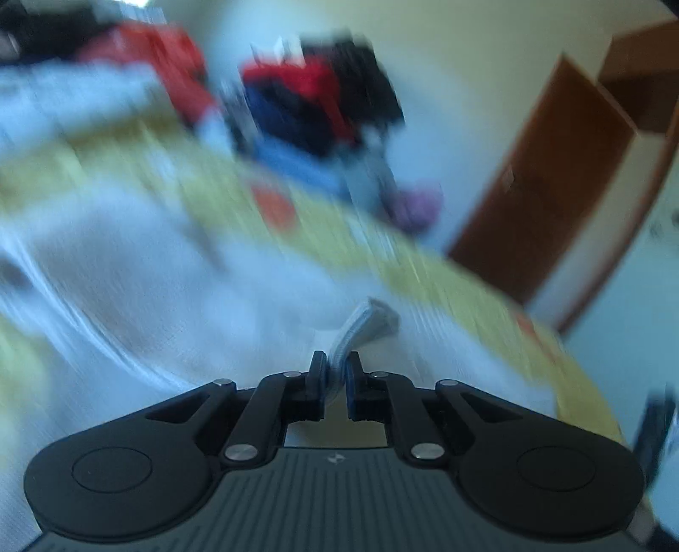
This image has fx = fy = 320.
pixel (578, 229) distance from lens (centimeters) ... 191.0
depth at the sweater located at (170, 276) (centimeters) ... 20.2
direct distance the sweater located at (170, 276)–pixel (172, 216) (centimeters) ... 6.7
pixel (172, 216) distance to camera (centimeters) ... 23.9
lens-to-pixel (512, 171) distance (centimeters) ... 186.6
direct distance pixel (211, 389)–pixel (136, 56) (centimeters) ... 81.7
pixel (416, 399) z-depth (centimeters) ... 8.4
